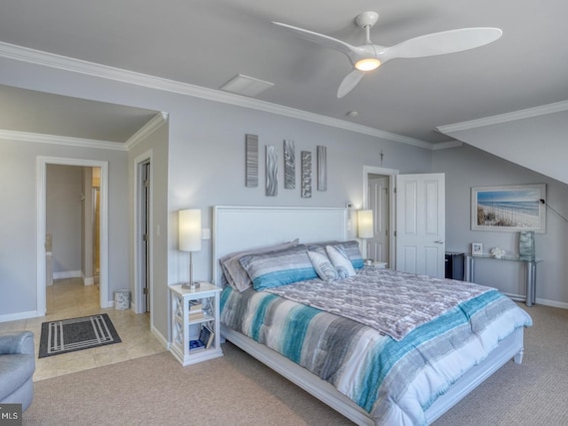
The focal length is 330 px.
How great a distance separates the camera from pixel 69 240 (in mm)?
6641

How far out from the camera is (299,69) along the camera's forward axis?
9.74 ft

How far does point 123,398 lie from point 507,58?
4.06m

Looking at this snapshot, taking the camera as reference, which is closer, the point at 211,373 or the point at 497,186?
the point at 211,373

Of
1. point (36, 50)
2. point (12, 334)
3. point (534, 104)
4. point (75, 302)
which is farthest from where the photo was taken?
point (75, 302)

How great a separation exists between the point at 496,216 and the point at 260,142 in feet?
13.3

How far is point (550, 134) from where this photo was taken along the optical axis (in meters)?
4.06

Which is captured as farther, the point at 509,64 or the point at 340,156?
the point at 340,156

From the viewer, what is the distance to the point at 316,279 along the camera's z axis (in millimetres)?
3363

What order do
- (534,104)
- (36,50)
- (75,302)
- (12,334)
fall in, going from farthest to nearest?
1. (75,302)
2. (534,104)
3. (36,50)
4. (12,334)

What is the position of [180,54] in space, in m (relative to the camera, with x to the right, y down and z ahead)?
(-0.85, -1.29, 2.67)

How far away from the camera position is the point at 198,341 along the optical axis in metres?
3.19

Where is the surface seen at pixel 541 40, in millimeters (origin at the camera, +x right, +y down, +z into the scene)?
(1910, -1282, 2535)

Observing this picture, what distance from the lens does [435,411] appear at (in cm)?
207

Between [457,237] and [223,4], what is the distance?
5.39 metres

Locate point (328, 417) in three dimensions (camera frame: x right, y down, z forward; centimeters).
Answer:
(30, 137, 223)

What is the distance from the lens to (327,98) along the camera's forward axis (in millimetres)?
3733

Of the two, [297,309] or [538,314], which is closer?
[297,309]

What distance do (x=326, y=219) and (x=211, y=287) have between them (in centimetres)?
192

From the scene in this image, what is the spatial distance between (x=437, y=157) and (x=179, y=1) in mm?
5387

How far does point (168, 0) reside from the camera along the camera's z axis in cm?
200

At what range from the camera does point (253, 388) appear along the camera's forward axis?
2569mm

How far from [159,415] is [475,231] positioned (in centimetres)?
539
